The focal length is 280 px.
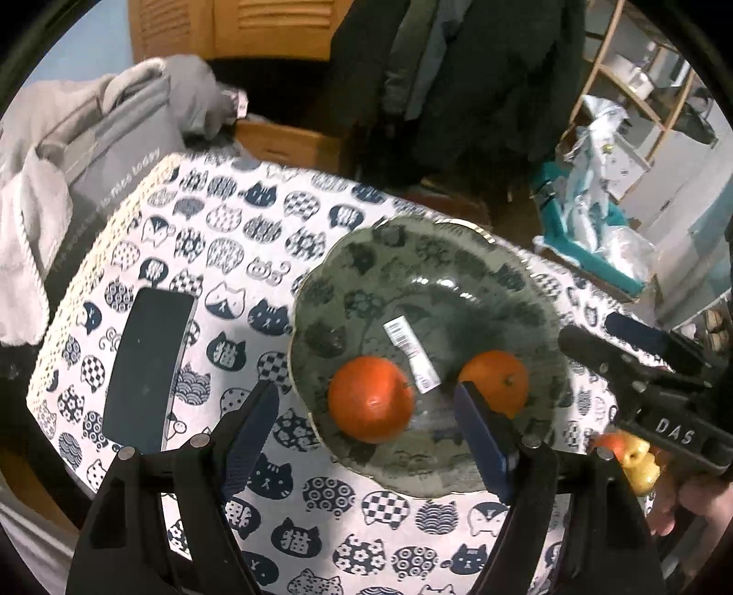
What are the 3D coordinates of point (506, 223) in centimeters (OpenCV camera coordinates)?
(34.1, -20.6, 59.4)

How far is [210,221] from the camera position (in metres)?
0.268

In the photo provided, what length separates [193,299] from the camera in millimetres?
236

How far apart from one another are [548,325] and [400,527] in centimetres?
23.0

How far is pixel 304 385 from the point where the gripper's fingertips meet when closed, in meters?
0.096

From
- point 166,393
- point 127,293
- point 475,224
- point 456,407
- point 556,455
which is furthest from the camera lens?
point 475,224

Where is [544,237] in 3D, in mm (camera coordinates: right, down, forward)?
(342, -135, 445)

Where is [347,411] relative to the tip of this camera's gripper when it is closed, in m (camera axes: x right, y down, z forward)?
(-0.011, 0.033, 0.047)

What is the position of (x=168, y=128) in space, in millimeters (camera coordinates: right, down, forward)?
(-292, -269, 276)

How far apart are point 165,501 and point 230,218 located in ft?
0.969

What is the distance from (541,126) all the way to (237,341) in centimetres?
61.4

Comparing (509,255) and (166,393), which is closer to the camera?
(166,393)

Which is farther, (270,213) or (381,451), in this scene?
(270,213)

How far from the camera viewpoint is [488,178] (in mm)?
602

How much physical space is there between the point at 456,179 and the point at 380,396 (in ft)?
2.421

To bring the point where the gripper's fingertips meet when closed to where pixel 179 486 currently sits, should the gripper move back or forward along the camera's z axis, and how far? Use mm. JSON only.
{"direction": "back", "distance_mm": 81}

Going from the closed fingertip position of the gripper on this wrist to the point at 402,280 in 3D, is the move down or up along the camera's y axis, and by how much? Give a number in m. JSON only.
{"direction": "up", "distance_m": 0.064}

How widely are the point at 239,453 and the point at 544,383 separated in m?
0.268

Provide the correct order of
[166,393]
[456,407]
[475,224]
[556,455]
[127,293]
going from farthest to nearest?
[475,224] → [127,293] → [166,393] → [456,407] → [556,455]

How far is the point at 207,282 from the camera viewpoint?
253mm

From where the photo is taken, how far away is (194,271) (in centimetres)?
25.4

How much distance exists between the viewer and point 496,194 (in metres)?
0.658

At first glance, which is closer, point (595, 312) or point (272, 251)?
point (272, 251)

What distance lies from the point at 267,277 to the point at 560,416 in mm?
335

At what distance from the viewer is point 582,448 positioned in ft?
0.715

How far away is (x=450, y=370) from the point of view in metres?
0.256

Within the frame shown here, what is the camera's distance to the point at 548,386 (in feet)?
0.728
